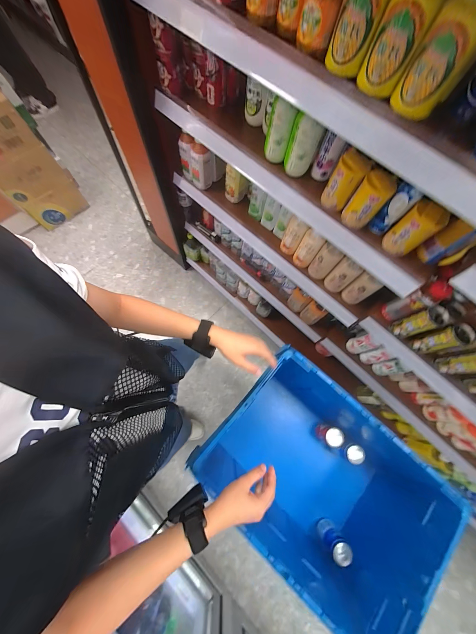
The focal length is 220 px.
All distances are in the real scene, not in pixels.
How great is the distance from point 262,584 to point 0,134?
8.118ft

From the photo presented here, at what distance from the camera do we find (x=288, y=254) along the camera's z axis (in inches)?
30.47

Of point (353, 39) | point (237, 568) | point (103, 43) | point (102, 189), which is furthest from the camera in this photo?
point (102, 189)

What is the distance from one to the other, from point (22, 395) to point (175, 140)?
34.10 inches

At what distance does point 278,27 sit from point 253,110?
20.0 cm

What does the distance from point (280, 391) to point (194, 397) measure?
59.4 cm

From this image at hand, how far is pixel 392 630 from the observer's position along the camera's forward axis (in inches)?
19.46

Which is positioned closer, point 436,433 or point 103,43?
point 103,43

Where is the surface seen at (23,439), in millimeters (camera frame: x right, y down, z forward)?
(-174, 99, 178)

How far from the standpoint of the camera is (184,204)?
1.03 m

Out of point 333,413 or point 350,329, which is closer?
point 333,413

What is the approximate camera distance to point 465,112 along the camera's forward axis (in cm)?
33.2

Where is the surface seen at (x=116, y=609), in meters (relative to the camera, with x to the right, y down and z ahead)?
(-0.148, 0.357, 0.268)

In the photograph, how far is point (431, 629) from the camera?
1006 mm

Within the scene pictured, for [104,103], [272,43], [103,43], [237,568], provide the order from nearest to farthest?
[272,43]
[103,43]
[104,103]
[237,568]

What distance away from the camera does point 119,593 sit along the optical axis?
0.28m

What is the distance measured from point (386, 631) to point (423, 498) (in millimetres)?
301

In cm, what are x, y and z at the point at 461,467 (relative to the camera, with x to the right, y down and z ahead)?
(89.1, 60.4, 87.9)

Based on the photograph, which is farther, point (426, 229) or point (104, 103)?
point (104, 103)

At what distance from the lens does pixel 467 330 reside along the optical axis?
52.6cm

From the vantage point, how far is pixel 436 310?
544 millimetres

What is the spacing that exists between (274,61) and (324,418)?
0.95m

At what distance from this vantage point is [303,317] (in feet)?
3.13
